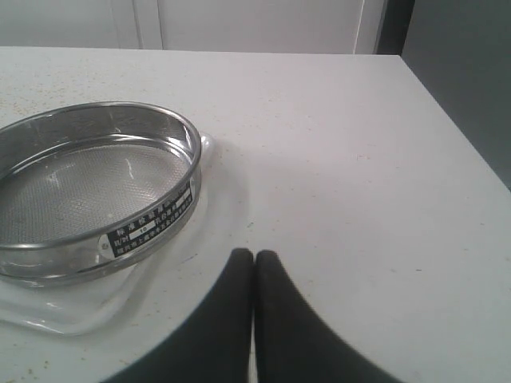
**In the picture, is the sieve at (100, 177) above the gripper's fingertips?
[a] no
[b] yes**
[b] yes

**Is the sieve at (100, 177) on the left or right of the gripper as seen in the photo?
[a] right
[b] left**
[b] left

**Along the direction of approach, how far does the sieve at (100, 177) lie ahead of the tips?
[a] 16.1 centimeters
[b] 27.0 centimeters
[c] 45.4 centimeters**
[b] 27.0 centimeters

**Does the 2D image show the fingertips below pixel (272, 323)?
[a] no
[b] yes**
[a] no

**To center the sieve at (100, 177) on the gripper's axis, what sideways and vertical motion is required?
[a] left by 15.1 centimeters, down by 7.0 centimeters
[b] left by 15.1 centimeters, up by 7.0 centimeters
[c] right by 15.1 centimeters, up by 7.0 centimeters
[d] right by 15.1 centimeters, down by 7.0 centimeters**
[a] left by 15.1 centimeters, down by 7.0 centimeters

